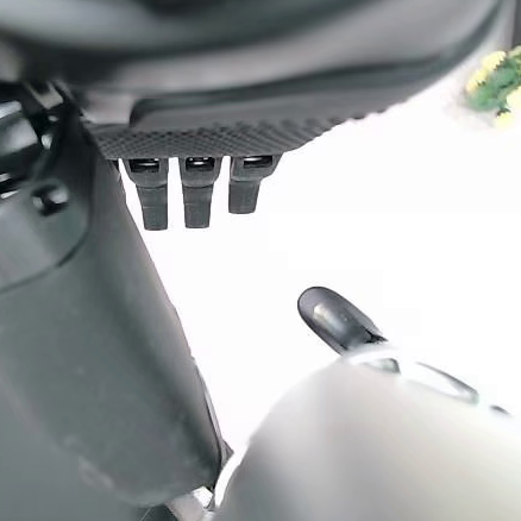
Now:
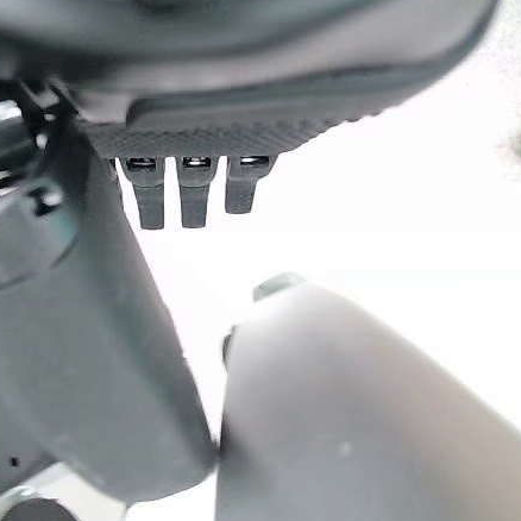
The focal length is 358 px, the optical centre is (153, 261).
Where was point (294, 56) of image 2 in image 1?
on the gripper
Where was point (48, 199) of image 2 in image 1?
moved
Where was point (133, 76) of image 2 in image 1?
on the gripper
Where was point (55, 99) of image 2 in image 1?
on the gripper
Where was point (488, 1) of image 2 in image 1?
on the gripper
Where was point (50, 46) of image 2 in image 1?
on the gripper
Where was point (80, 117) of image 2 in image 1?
on the gripper
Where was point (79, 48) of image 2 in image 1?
on the gripper
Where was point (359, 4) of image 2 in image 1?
on the gripper
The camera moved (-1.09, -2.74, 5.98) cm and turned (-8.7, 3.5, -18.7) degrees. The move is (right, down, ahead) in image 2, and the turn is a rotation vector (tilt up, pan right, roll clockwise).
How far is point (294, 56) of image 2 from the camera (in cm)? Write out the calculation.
In image 1: it moves with the camera, so can't triangulate
Estimated depth ≈ 4.9 cm
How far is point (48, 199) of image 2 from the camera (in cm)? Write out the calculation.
In image 1: it moved, so can't triangulate
Estimated depth ≈ 5.5 cm
